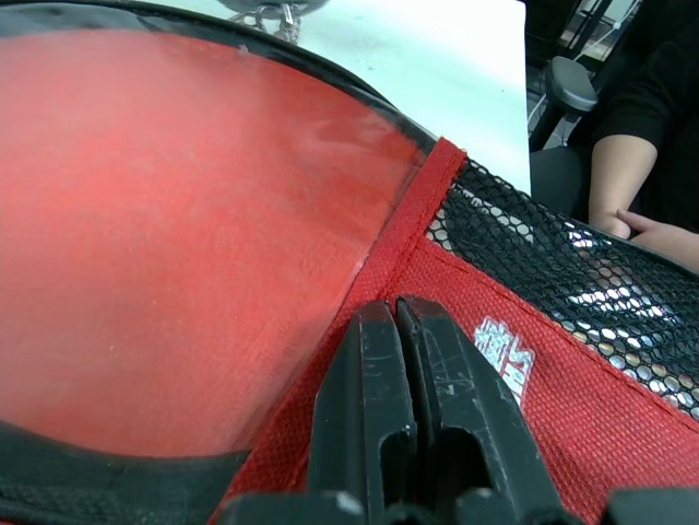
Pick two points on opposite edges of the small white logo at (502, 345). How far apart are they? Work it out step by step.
True size ~ 1.8 cm
Opposite edges: (483, 319), (527, 380)
Apparent size = sqrt((527 - 483)**2 + (380 - 319)**2) = 75 px
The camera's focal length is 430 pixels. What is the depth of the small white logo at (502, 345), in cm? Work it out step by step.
Depth = focal length * true size / apparent size = 430 * 1.8 / 75 = 10.3 cm
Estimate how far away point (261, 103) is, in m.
0.147
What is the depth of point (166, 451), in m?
0.083
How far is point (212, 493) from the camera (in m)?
0.080
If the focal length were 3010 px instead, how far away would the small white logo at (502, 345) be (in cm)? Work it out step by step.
Depth = focal length * true size / apparent size = 3010 * 1.8 / 75 = 72.2 cm
